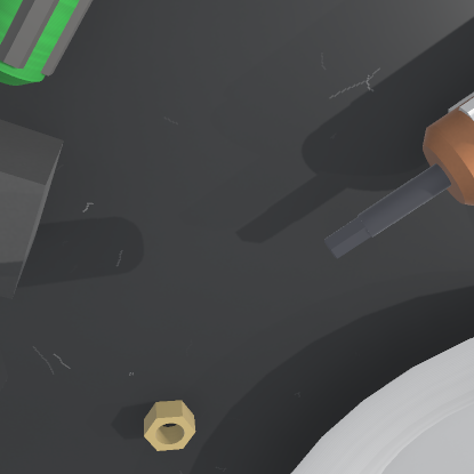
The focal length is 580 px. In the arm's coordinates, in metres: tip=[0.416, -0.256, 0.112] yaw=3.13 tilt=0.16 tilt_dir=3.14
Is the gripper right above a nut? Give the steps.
Nut: pixel (171, 433)
Spot straight below the gripper: (228, 223)
Gap right in the picture: about -0.019 m
Gap up in the picture: about -0.066 m
Picture right, in the arm's axes = (cos(yaw), sin(yaw)) = (cos(3.13), sin(3.13)) = (-1.000, 0.012)
Picture up, in the arm's axes = (-sin(yaw), cos(yaw)) = (-0.012, -1.000)
Move = gap right * picture right + gap up * picture up = -0.019 * (-1.000, 0.012) + (-0.066) * (-0.012, -1.000) = (0.020, 0.066) m
Goal = tip + move = (0.416, -0.256) + (0.020, 0.066) = (0.436, -0.190) m
Length of the move = sqrt(0.020^2 + 0.066^2) = 0.069 m
Lined up (within 0.02 m)? 0.069 >= 0.02, so no
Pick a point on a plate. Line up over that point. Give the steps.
Plate: pixel (427, 462)
Spot straight below the gripper: (228, 223)
Gap right in the picture: about 0.064 m
Gap up in the picture: about -0.093 m
Picture right, in the arm's axes = (cos(yaw), sin(yaw)) = (cos(3.13), sin(3.13)) = (-1.000, 0.012)
Picture up, in the arm's axes = (-sin(yaw), cos(yaw)) = (-0.012, -1.000)
Move = gap right * picture right + gap up * picture up = 0.064 * (-1.000, 0.012) + (-0.093) * (-0.012, -1.000) = (-0.063, 0.094) m
Goal = tip + move = (0.416, -0.256) + (-0.063, 0.094) = (0.353, -0.162) m
Length of the move = sqrt((-0.063)^2 + 0.094^2) = 0.113 m
Lined up to begin with (within 0.02 m)? 0.113 >= 0.02, so no
